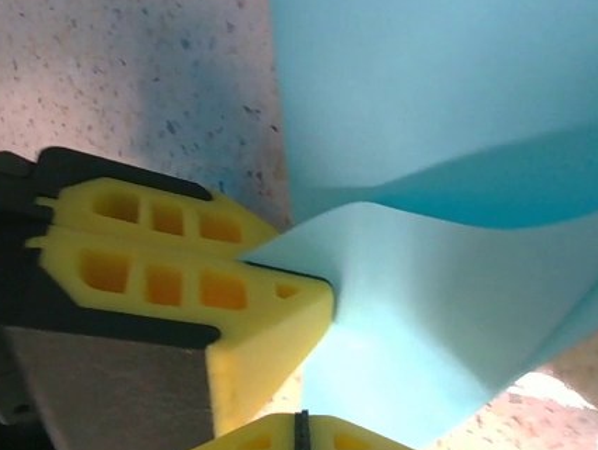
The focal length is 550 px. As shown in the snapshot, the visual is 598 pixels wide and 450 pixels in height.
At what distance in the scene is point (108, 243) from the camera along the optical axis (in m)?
0.109

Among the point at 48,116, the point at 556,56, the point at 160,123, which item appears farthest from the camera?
the point at 48,116

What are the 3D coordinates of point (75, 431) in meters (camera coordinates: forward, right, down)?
(0.105, -0.044, 0.040)

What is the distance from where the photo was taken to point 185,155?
169mm

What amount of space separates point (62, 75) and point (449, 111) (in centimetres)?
17.8

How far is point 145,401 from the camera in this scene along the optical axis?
0.103 metres

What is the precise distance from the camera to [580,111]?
0.284 ft

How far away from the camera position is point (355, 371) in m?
0.132

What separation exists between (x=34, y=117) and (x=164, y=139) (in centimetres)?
11.5

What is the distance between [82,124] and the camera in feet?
0.719

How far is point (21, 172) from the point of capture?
0.382ft

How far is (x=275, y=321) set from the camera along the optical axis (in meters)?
0.110

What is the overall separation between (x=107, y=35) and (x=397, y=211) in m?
0.132

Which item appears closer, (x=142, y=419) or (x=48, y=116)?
(x=142, y=419)

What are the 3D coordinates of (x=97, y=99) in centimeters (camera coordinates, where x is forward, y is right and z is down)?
(20.5, -7.5, -4.7)

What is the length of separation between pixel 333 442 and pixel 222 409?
3.8 cm

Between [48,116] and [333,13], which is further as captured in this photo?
[48,116]

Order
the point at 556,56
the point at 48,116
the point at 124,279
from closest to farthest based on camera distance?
the point at 556,56 < the point at 124,279 < the point at 48,116

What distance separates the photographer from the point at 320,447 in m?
0.075

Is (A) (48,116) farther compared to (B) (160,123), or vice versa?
(A) (48,116)

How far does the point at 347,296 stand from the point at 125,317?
5.2 centimetres

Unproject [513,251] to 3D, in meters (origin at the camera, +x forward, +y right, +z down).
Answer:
(0.098, 0.038, 0.005)

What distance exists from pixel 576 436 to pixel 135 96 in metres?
0.159
